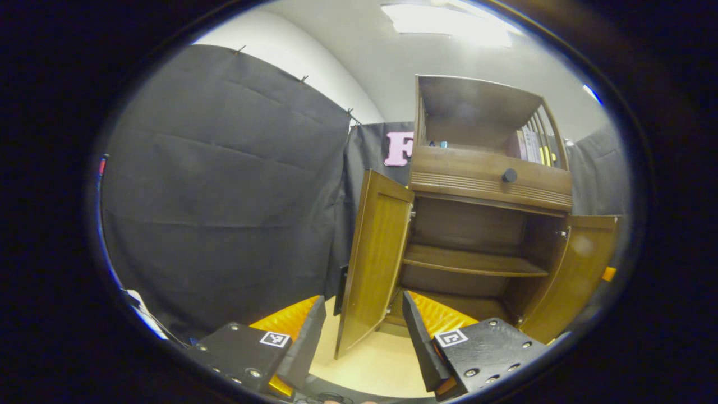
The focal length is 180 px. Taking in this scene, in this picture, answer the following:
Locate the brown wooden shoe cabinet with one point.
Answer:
(488, 184)

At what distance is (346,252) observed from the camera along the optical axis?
1.017 metres

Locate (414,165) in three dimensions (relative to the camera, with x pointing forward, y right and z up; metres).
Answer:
(0.492, 0.166, 0.130)

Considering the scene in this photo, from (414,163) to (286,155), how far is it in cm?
55.9

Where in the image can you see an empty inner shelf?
[470,263]

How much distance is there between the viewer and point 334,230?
3.448 ft

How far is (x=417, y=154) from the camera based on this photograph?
49.3 centimetres

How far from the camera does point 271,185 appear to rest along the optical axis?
0.698 meters

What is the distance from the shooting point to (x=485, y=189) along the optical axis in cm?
39.7

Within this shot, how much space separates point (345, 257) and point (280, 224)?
45.5 cm

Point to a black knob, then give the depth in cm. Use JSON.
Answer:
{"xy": [509, 175], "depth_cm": 33.8}

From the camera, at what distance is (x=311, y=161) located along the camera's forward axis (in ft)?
2.871

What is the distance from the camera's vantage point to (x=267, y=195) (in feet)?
2.265

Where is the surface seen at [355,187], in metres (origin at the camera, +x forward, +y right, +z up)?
(1.040, -0.010, 0.116)

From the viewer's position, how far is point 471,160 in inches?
16.52

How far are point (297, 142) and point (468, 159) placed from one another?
724 millimetres

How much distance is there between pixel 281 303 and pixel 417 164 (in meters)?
0.952
